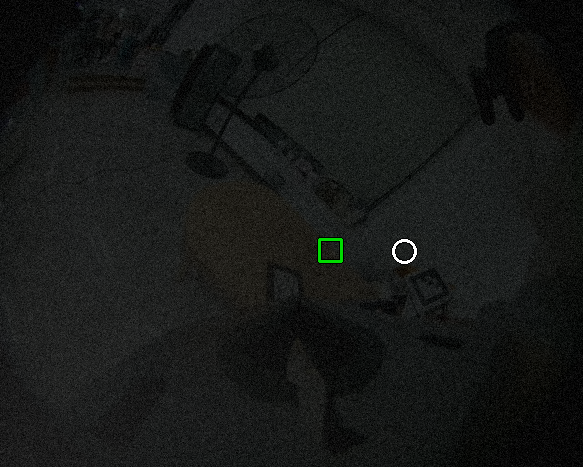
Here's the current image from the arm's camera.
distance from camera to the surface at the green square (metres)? 0.65
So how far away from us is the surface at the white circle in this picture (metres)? 1.22
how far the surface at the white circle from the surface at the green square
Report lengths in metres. 1.16
